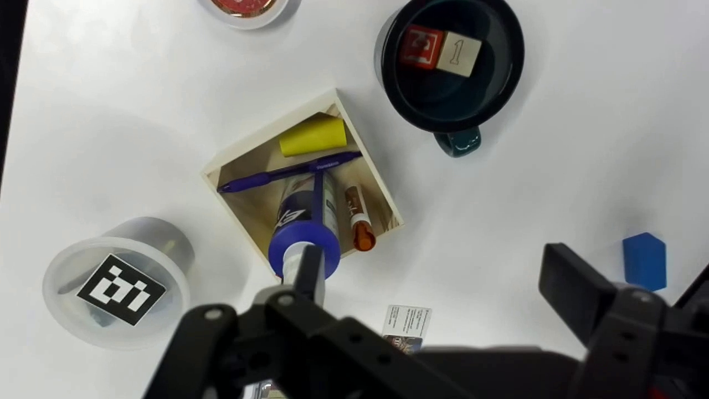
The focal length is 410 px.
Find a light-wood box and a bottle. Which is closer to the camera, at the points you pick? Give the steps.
Light-wood box: pixel (255, 204), depth ~ 40.1 cm
Bottle: pixel (306, 223), depth ~ 28.0 cm
Compare the depths: 28.0 < 40.1
Closer to the camera: bottle
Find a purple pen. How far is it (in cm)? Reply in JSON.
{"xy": [330, 161], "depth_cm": 37.5}
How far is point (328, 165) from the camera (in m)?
0.375
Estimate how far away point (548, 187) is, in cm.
43.2
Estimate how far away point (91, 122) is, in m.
0.373
